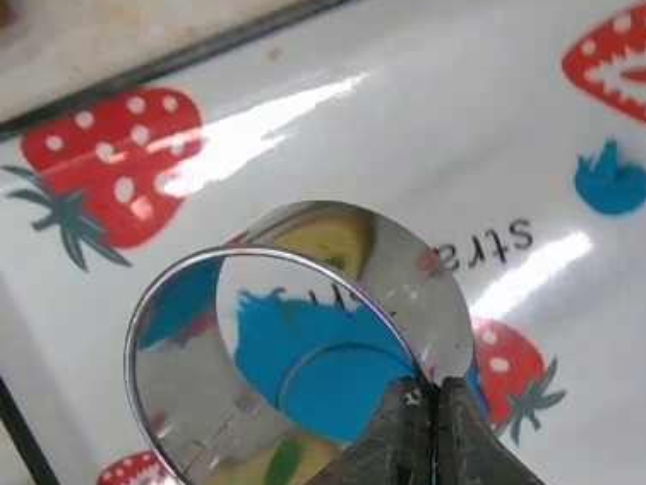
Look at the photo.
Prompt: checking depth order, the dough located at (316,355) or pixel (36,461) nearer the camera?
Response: the dough located at (316,355)

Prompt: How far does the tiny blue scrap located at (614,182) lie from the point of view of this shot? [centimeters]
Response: 26.3 centimeters

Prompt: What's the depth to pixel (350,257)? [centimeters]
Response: 16.3 centimeters

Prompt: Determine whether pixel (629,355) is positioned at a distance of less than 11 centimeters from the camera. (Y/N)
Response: N

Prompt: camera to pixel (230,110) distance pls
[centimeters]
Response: 29.2 centimeters

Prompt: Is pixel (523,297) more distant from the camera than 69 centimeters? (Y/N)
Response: N

